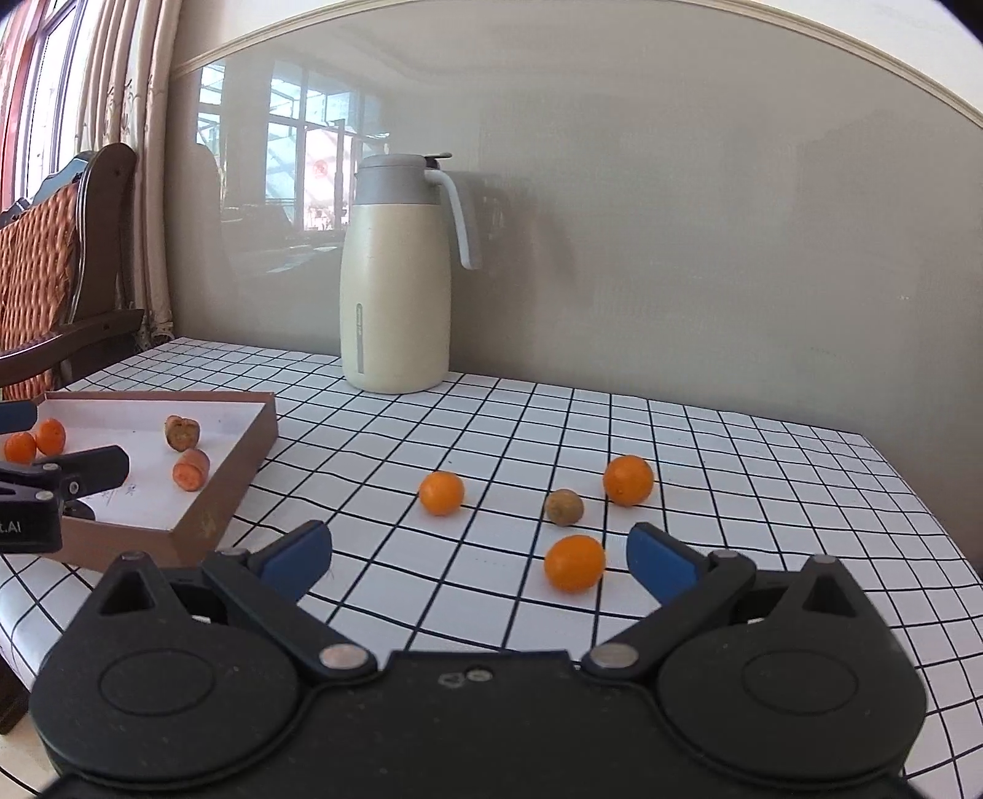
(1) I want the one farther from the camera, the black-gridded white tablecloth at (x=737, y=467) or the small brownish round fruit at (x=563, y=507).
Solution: The black-gridded white tablecloth.
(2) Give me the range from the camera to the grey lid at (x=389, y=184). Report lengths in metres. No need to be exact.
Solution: 0.44 metres.
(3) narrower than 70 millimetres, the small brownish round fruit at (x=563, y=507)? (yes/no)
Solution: Yes.
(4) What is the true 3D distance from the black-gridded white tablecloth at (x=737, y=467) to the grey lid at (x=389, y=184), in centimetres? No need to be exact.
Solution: 46 centimetres.
